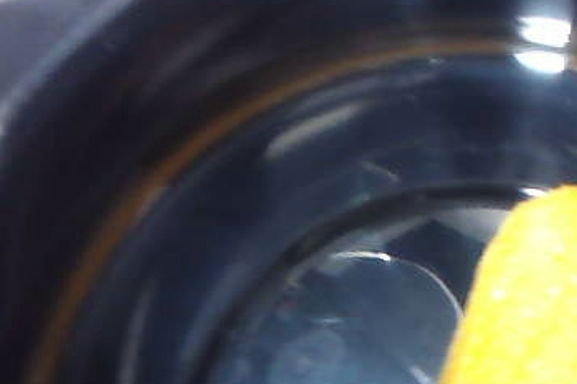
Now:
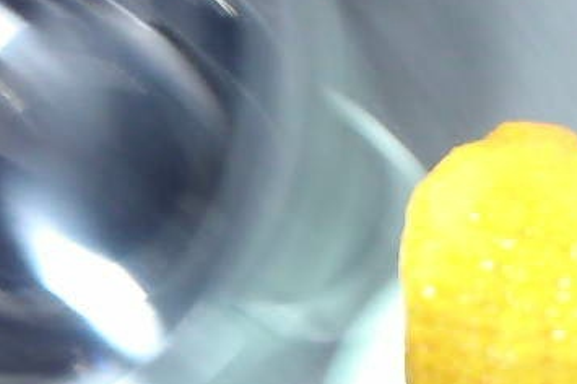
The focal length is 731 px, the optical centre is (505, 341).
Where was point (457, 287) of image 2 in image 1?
moved
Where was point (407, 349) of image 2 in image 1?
moved
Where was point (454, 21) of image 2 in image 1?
out of view
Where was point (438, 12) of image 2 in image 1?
out of view
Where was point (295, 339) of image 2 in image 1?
out of view
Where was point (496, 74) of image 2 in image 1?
out of view
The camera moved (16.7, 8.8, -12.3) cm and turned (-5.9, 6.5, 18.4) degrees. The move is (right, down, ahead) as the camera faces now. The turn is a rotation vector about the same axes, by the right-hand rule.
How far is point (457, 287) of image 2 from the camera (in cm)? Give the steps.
In image 1: it moved, so can't triangulate
Depth by eye ≈ 9.5 cm
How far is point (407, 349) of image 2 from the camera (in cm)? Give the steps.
In image 1: it moved, so can't triangulate
Depth by eye ≈ 10.2 cm
